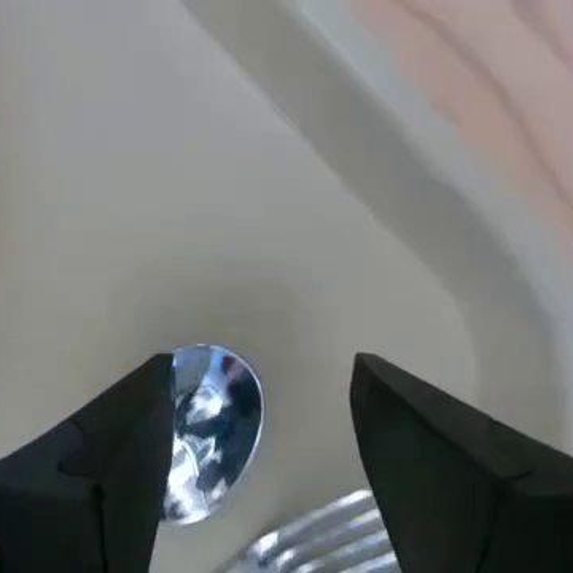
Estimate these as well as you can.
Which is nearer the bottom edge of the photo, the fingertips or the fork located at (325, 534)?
the fork located at (325, 534)
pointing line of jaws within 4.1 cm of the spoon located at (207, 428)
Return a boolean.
true
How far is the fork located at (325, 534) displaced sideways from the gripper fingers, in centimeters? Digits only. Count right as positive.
+2.1
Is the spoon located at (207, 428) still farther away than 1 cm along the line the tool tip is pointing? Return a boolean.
true
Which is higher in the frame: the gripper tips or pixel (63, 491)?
the gripper tips
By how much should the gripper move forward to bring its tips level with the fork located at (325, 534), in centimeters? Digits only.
1.5
